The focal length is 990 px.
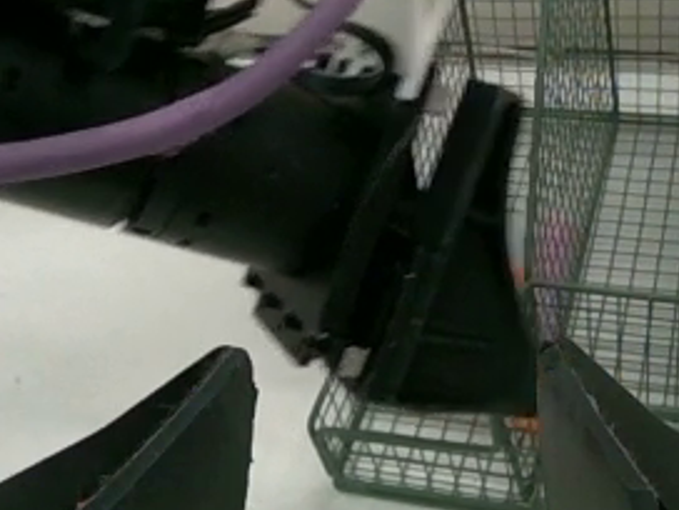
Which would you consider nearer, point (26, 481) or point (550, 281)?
point (26, 481)

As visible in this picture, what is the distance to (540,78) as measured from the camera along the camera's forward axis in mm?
440

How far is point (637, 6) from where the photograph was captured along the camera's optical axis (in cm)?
66.6

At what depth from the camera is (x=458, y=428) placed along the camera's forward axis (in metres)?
0.476

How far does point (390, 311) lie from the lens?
283 millimetres

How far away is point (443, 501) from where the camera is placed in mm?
447

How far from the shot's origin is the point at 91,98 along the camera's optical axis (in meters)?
0.247

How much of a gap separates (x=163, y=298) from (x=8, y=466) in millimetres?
128

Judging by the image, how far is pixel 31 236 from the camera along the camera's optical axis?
676mm

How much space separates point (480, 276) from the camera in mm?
300

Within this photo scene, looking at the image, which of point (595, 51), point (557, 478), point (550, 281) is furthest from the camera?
point (595, 51)

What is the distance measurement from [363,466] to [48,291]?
257 millimetres

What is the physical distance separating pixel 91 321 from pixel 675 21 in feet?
1.421

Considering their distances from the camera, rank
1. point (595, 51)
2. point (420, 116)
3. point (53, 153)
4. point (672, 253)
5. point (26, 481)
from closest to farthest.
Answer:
point (26, 481) < point (53, 153) < point (420, 116) < point (672, 253) < point (595, 51)

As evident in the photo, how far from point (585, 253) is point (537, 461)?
5.39 inches

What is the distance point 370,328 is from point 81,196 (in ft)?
0.286

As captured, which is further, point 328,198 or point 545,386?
point 328,198

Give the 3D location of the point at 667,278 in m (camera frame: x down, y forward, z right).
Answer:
(0.013, 0.515, 0.175)

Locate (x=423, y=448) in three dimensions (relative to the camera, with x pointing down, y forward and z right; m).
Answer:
(0.091, 0.466, 0.040)

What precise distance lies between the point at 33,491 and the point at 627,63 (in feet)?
2.084

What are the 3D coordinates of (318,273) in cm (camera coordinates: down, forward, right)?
(0.5, 29.0, -0.6)

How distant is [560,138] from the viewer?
50.3 cm

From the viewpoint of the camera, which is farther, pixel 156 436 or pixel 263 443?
pixel 263 443
